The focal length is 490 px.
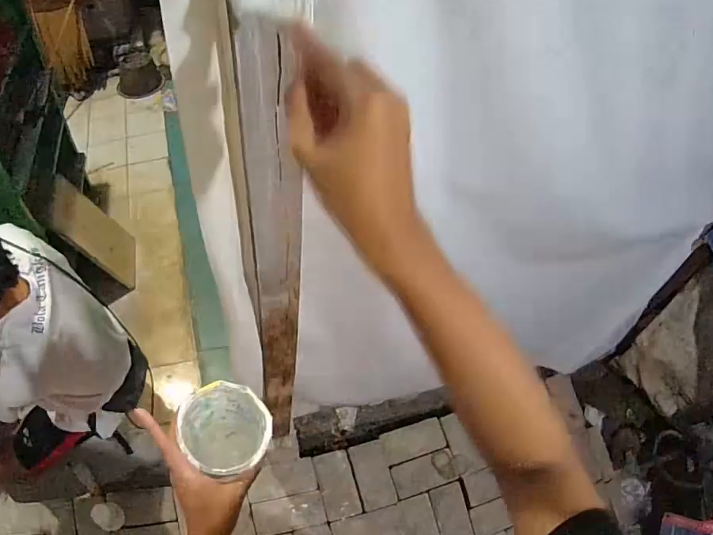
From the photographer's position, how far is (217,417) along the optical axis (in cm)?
53.4

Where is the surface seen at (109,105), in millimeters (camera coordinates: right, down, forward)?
(-1165, -817, 2061)

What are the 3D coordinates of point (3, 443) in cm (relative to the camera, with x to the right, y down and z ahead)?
(-102.3, 52.6, 109.1)

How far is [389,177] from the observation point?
278mm

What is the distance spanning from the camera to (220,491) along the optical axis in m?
0.415

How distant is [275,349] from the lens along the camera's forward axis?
837 millimetres

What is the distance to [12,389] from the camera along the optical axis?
74.1 centimetres

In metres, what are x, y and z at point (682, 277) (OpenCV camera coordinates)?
(1.106, 0.014, 1.357)

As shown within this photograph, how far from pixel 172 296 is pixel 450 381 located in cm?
152.2

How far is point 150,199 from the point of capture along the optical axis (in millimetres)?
1841

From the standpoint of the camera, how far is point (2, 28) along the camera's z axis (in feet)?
3.186

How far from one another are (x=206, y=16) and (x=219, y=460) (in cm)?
48.6

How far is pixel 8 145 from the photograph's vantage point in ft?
3.434

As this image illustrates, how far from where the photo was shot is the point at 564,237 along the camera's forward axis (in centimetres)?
99.7

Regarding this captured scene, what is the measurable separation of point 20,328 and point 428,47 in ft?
2.741
